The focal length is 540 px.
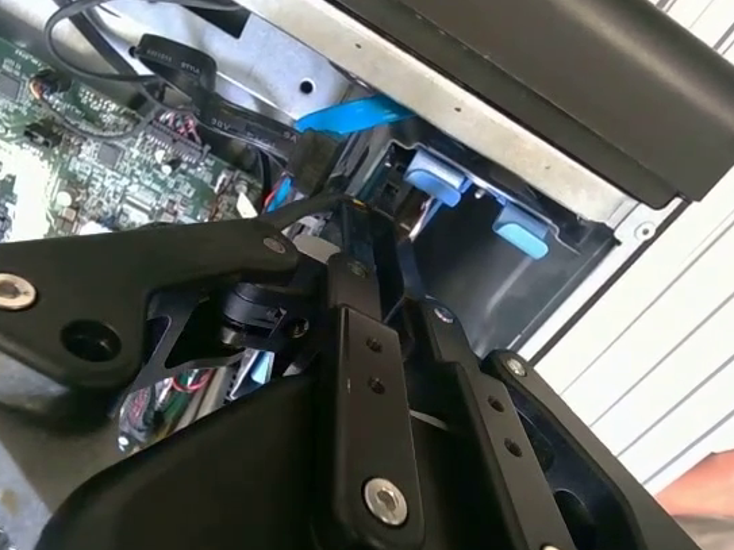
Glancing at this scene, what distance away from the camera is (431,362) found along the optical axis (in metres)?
0.110

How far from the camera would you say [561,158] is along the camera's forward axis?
0.444 ft

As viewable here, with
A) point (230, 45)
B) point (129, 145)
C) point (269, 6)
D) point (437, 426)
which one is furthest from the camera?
point (129, 145)

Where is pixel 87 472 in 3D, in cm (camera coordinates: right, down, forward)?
(-3.4, 2.4, 6.3)

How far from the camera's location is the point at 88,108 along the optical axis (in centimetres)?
28.2

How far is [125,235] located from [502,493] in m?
0.072

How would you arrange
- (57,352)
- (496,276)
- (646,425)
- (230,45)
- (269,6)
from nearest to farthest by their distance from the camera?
(57,352) < (269,6) < (230,45) < (496,276) < (646,425)

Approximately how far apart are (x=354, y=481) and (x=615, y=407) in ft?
1.214

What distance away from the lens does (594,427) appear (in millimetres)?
394

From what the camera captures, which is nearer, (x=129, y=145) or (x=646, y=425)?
(x=129, y=145)

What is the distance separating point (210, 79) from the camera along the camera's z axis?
15.9 cm

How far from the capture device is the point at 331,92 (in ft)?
0.653

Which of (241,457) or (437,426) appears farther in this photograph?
(437,426)

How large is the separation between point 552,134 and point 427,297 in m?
0.051

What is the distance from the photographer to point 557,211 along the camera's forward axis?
0.522 ft

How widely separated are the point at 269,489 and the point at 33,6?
30.9 cm

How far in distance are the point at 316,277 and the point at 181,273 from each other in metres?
0.036

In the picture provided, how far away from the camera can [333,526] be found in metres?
0.062

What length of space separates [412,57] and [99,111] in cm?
22.5

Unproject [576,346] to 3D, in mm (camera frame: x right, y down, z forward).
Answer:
(138, 47, 359)

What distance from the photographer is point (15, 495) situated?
0.060 meters

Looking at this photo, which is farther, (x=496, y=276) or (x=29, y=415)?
(x=496, y=276)

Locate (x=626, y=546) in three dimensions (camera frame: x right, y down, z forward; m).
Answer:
(0.041, 0.043, 0.086)
